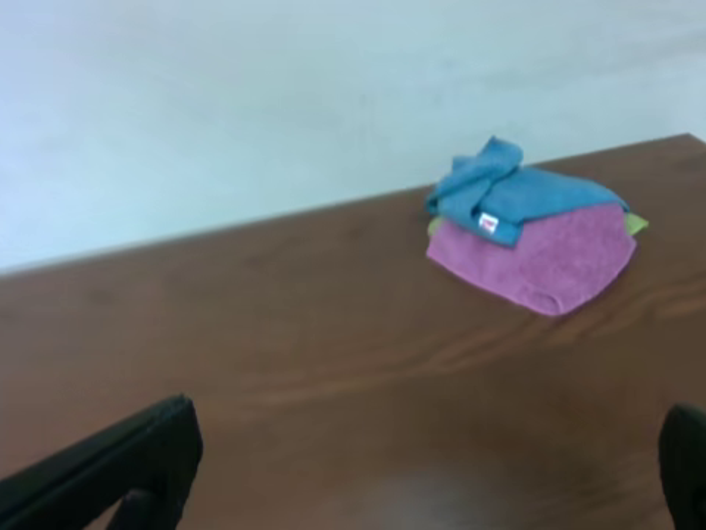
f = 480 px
Let me know the depth of the purple cloth @ column 568, row 256. I need it in centimeters.
That's 51.3 centimeters.

Left or right: which way must the jaws travel to line up with the purple cloth @ column 568, row 256?
My answer: right.

